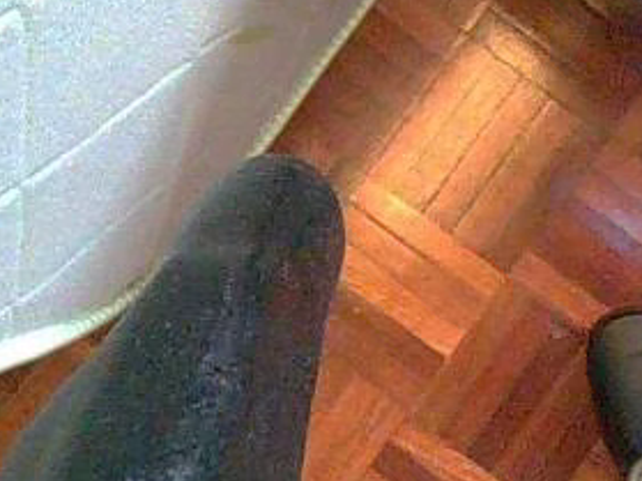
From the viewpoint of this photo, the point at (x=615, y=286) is 66 cm away.
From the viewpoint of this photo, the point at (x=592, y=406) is 67 cm away.
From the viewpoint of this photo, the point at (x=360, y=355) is 70 cm away.
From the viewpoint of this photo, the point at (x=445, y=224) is 68 cm away.
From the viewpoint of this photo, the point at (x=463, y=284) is 68 cm away.
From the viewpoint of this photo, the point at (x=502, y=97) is 66 cm away.
